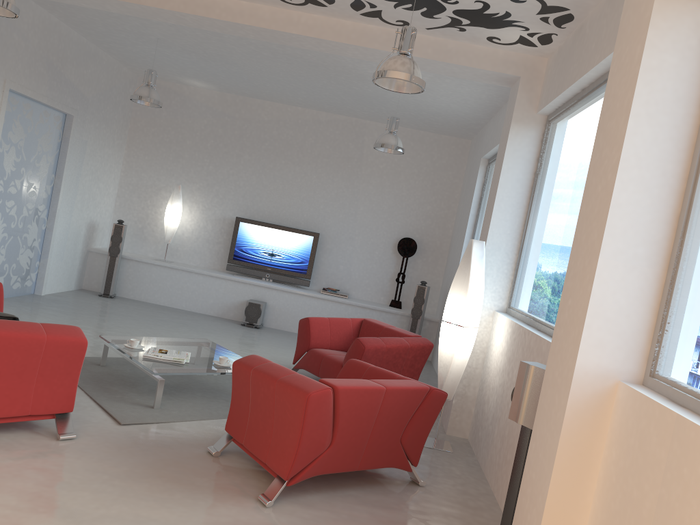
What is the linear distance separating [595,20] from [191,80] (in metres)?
6.76

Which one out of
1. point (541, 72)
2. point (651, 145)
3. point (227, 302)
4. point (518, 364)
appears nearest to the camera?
point (651, 145)

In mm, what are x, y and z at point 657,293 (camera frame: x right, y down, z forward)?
(1355, 137, 2673)

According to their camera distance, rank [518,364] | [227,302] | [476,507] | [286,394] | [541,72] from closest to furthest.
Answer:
1. [286,394]
2. [476,507]
3. [518,364]
4. [541,72]
5. [227,302]

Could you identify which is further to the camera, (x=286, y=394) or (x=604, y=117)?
(x=286, y=394)

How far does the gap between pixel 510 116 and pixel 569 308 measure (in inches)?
121

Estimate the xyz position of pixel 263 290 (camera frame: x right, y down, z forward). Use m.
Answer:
(-1.33, 0.44, 9.30)

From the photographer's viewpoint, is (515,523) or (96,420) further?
(96,420)

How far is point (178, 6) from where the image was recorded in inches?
217

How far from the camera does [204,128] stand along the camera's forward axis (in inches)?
389

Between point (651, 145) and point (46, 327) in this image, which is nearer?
point (651, 145)

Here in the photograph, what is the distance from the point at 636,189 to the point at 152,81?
6.21 m

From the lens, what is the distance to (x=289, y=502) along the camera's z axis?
11.7 feet

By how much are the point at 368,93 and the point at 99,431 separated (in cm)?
553

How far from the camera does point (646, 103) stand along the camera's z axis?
2649 millimetres

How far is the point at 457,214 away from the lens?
31.3 feet

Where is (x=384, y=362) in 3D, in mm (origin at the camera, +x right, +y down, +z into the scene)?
(332, 962, 5826)

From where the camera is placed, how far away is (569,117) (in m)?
4.79

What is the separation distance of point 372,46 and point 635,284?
11.8 feet

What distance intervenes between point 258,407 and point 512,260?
2788 millimetres

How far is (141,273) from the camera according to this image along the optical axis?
9.38 m

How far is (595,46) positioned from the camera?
13.3 ft

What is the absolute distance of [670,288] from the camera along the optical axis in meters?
2.62
